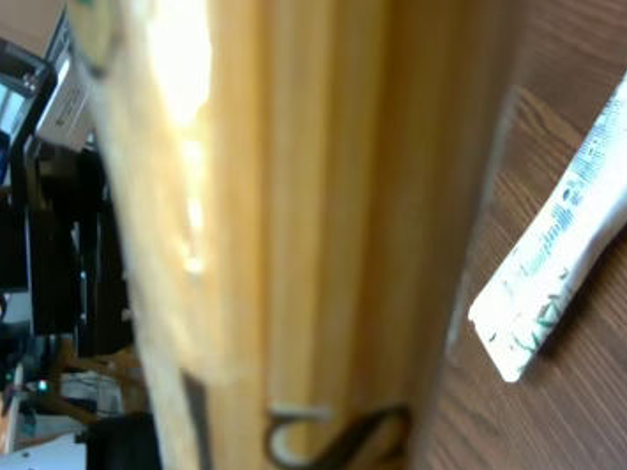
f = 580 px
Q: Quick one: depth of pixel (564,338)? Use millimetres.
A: 336
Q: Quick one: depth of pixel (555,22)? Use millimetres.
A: 414
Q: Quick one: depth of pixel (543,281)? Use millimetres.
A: 316
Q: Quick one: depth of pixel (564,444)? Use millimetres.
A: 317
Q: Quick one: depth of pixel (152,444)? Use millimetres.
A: 421
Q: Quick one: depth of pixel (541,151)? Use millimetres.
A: 388
